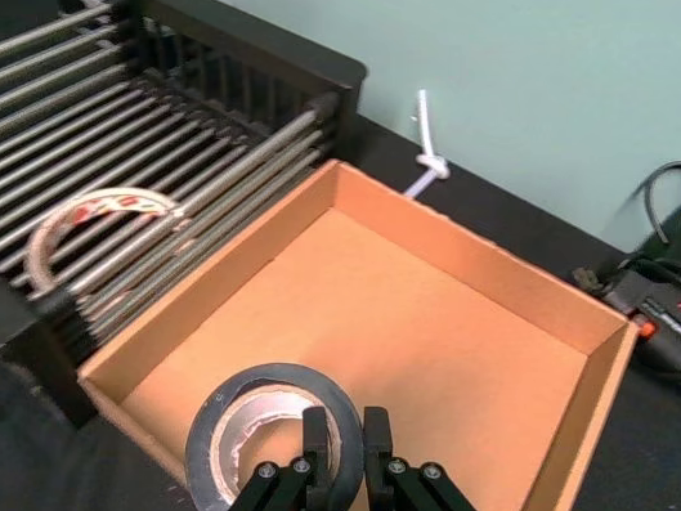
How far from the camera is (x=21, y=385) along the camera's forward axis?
0.25 m

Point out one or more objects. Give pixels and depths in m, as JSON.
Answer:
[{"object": "black box", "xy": [67, 108], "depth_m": 0.385}]

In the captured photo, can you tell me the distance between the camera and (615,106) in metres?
0.32

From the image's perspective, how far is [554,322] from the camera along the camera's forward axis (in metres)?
0.30

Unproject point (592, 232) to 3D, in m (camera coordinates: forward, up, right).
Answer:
(0.372, 0.017, 0.183)

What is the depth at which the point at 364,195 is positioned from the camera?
331mm

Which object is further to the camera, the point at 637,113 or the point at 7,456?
the point at 637,113

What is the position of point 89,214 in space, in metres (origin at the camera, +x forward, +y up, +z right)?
(0.310, 0.026, -0.156)

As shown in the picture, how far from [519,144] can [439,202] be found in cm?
7.0

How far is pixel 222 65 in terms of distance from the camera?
35.9 centimetres

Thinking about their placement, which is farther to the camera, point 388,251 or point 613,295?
point 388,251

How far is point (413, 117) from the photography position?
41.3cm

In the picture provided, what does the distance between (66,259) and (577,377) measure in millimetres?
306

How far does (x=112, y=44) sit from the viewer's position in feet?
1.29

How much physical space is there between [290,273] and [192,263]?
6.9 cm

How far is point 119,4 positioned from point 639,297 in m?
0.40

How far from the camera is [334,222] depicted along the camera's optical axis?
34.8 cm

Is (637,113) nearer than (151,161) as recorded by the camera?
Yes
